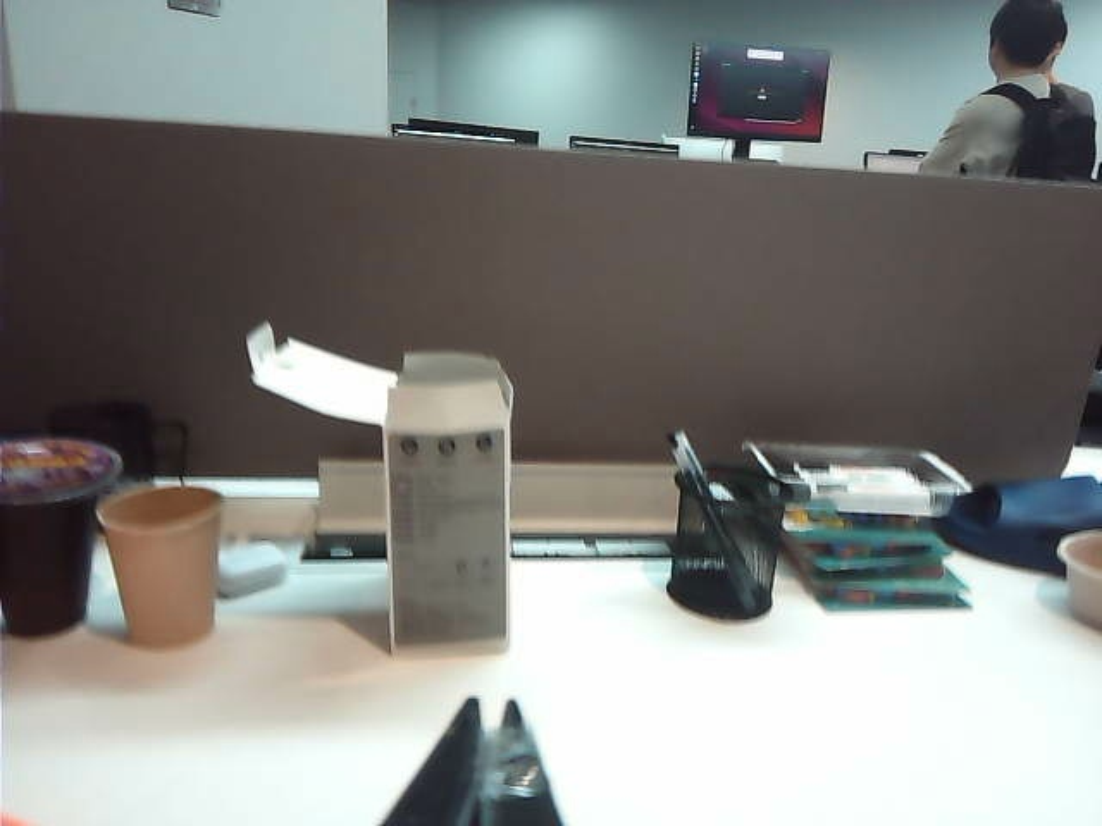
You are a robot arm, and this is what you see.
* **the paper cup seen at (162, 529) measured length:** 104 millimeters
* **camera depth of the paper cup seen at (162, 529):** 486 millimeters
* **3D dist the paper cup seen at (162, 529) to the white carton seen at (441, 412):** 188 millimeters
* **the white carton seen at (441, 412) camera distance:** 475 millimeters
